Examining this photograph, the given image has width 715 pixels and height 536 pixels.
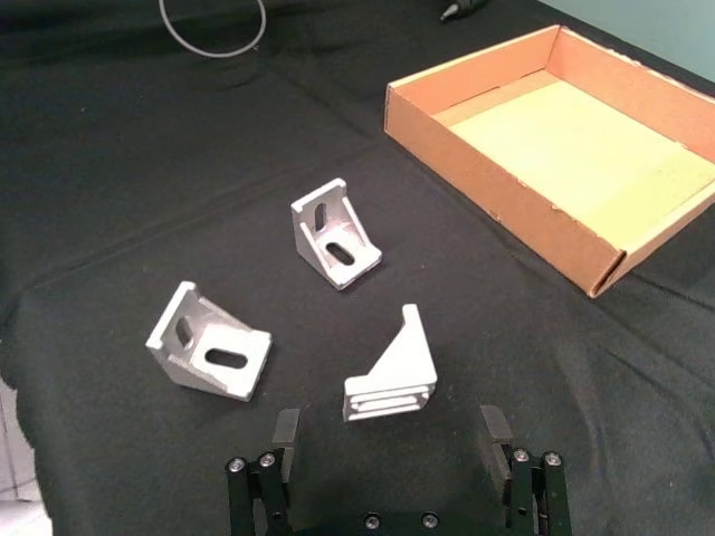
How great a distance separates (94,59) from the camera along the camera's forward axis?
39.8 centimetres

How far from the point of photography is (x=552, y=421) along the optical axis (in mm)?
215

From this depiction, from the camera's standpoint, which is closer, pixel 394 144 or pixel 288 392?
pixel 288 392

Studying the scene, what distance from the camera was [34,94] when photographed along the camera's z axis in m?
0.362

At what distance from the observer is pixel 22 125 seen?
1.103 ft

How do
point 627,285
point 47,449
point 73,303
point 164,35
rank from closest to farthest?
point 47,449
point 73,303
point 627,285
point 164,35

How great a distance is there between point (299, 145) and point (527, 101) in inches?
8.21

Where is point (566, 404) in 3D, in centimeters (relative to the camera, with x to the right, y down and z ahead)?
(10.6, 6.8, 22.0)

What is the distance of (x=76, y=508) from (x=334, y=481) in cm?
10.9

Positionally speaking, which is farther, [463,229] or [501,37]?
[501,37]

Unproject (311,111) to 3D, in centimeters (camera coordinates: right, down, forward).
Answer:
(-3.8, -13.1, 36.5)

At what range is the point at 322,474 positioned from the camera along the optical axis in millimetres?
197

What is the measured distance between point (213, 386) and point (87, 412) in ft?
0.206

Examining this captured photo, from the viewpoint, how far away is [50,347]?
8.93 inches

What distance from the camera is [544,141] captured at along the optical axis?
0.351m

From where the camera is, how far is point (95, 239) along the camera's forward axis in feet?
0.889

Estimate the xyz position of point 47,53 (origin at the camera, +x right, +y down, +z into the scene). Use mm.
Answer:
(-284, -199, 401)

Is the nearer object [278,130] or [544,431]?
[544,431]

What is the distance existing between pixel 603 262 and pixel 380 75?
0.876 ft

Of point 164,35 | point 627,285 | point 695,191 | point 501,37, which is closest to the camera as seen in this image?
point 627,285

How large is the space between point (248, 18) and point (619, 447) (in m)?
0.495

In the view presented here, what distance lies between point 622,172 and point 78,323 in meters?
0.379

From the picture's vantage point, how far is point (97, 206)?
28.9cm
